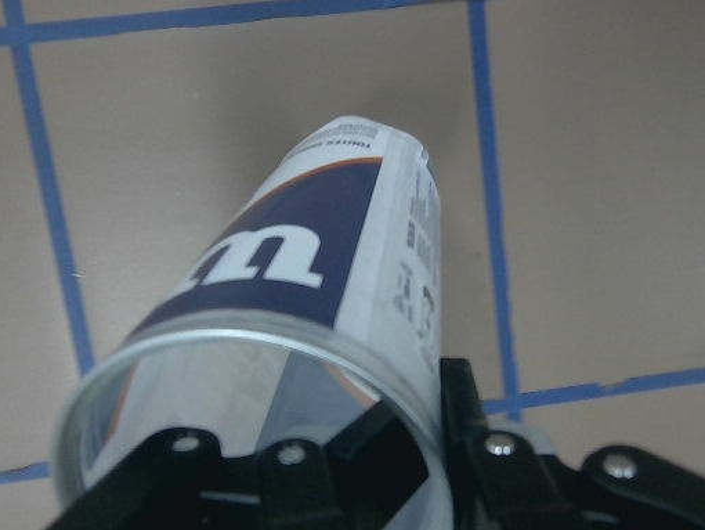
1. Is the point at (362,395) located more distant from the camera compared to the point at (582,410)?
no
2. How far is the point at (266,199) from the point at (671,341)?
~28.9 centimetres
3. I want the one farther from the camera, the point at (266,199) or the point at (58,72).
the point at (58,72)
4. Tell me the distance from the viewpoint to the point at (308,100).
~35.1 centimetres
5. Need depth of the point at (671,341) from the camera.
~37.7 centimetres
